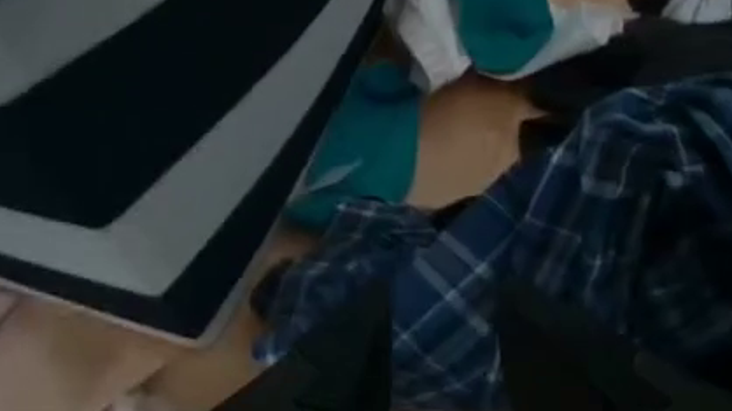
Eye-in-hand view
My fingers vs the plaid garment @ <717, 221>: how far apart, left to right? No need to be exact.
Probably 10 cm right.
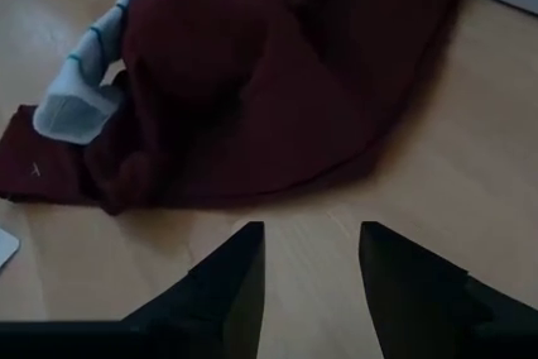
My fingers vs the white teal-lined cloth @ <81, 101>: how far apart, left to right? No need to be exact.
Probably 10 cm left.
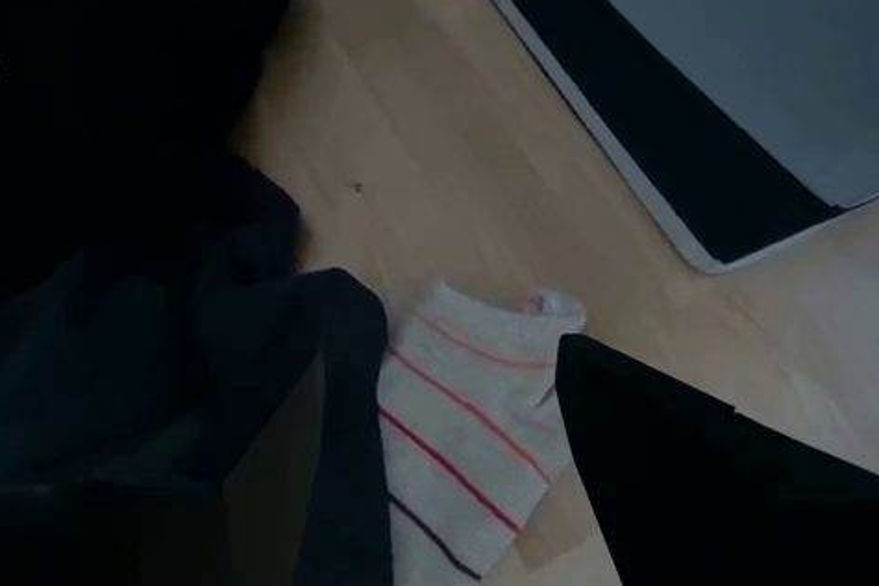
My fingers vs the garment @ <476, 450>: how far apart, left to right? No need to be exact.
Probably 2 cm right.
